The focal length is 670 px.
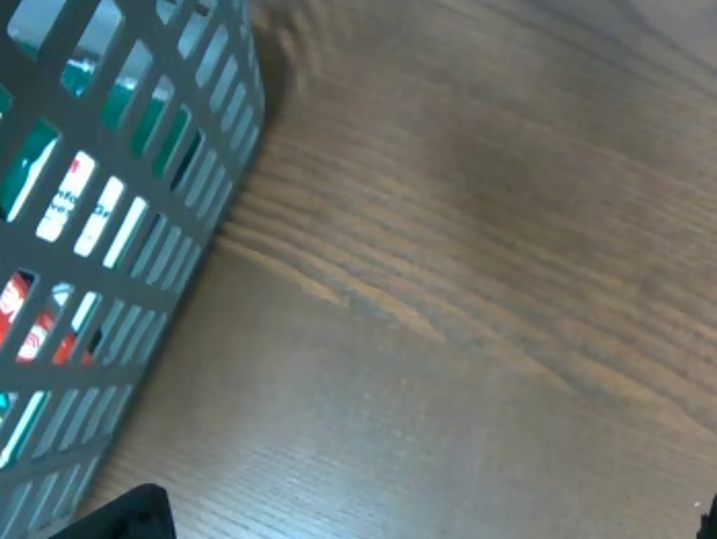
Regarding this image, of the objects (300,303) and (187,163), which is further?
(300,303)

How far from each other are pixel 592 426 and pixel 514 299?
0.08 meters

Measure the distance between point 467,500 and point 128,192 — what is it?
23.4 cm

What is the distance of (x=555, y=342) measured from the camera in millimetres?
363

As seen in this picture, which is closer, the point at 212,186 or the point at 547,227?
the point at 212,186

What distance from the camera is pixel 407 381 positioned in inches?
14.39

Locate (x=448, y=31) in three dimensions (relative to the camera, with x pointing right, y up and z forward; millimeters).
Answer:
(55, 144, 405)

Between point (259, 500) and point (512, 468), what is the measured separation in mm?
136

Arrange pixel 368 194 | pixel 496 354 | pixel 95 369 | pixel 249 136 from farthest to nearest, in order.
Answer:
pixel 368 194, pixel 496 354, pixel 249 136, pixel 95 369

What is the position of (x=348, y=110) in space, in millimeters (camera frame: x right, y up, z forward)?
(-5, 94, 400)

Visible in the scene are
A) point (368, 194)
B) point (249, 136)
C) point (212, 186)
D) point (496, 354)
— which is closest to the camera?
point (212, 186)

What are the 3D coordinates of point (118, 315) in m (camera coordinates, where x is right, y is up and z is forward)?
(-0.091, -0.018, 0.268)

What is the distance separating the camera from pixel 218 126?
0.29 metres

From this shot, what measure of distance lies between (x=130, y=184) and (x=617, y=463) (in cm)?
27.9

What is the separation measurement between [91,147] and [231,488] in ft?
0.73

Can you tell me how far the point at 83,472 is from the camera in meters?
0.32

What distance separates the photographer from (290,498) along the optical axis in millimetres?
359

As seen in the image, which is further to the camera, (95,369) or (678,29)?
(678,29)

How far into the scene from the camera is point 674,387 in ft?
1.16

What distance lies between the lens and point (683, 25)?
1.293 ft

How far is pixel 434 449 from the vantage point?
0.36 meters

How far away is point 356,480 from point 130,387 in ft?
0.41

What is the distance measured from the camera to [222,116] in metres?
0.28
